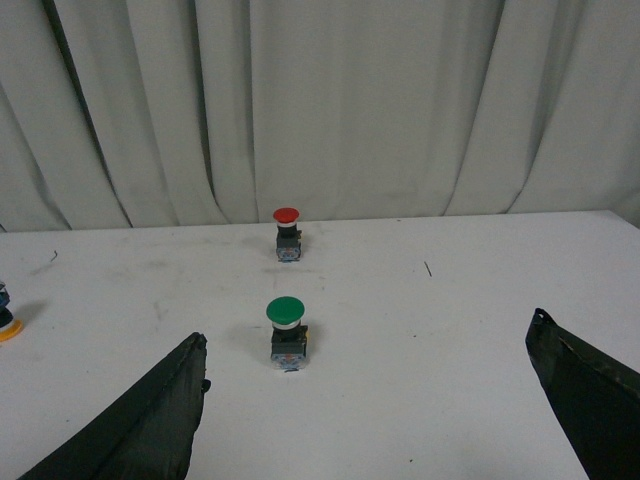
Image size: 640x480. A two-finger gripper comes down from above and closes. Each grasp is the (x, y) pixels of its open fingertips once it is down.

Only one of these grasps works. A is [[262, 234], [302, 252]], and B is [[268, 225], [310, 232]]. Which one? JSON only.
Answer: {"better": "B", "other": "slips"}

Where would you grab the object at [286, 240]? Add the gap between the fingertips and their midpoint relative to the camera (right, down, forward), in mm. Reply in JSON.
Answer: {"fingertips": [[268, 232], [305, 231]], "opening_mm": 55, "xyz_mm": [-49, -19, 590]}

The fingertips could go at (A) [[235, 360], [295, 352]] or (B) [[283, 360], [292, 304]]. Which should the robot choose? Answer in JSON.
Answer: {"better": "B", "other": "slips"}

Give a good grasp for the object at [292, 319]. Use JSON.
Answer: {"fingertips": [[258, 334], [316, 328]]}

